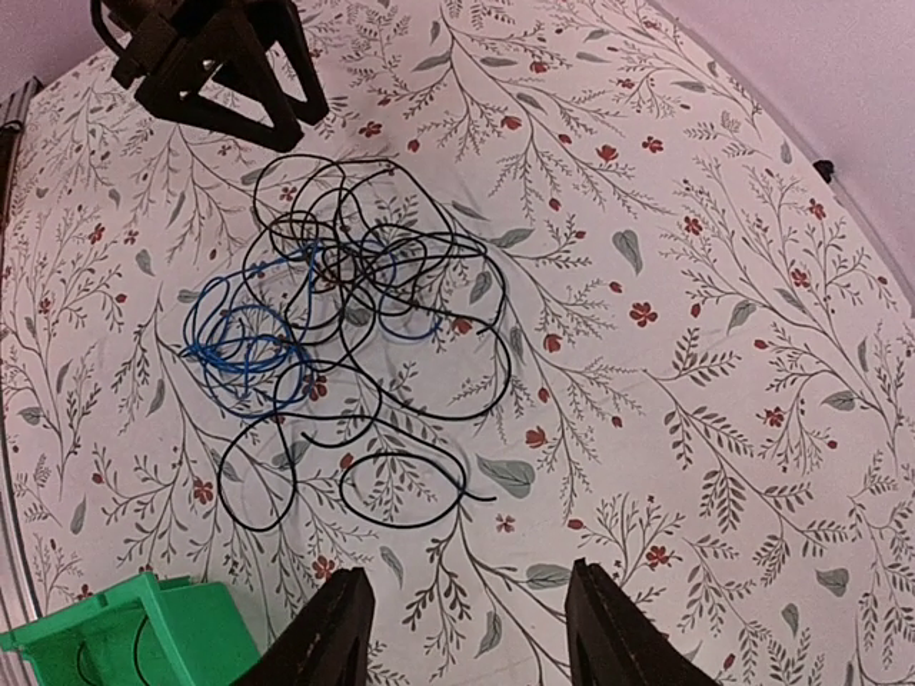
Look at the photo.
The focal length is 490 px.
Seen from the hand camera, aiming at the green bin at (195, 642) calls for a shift down.
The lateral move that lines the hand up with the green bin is 12.2 centimeters left.
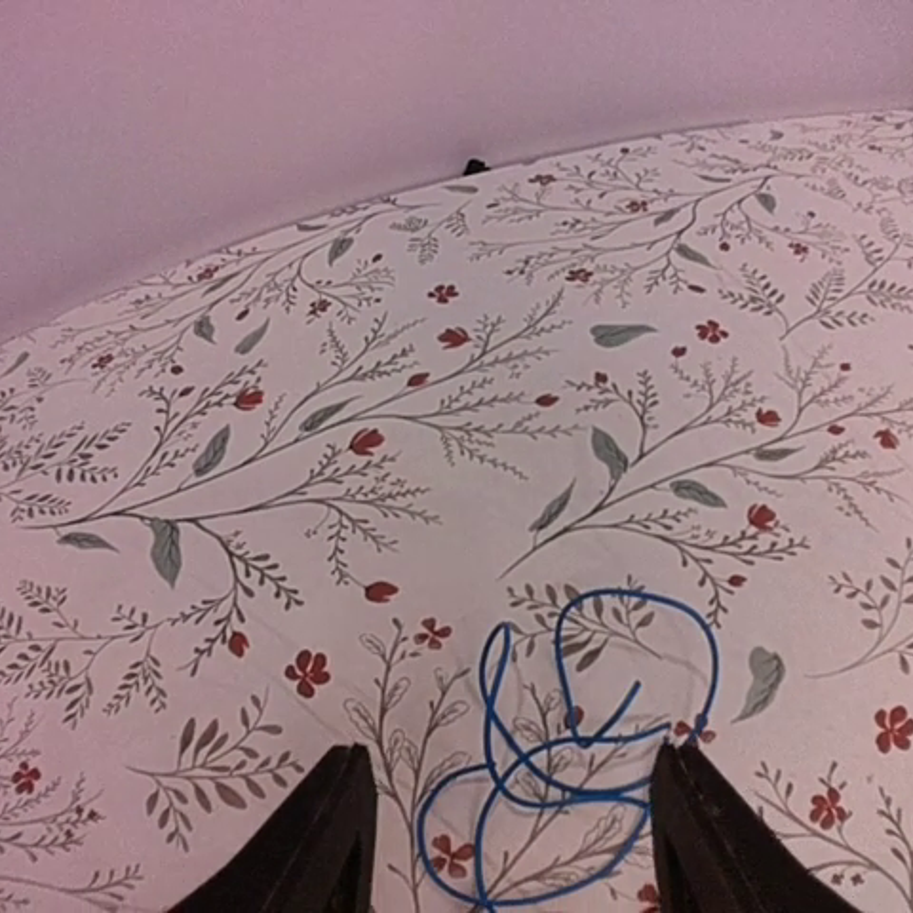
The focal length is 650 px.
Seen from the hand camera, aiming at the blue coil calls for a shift down.
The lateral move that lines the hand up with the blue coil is 3.4 centimeters right.
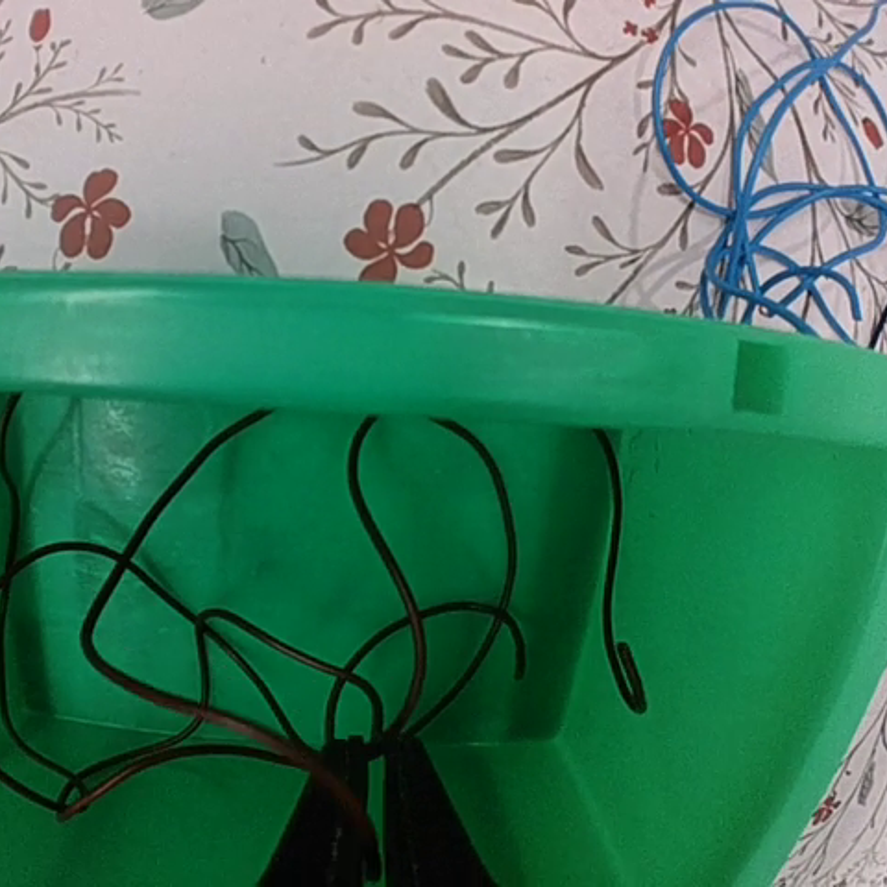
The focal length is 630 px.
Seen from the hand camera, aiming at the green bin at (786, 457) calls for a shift up.
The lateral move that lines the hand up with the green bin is 5.8 centimeters right.
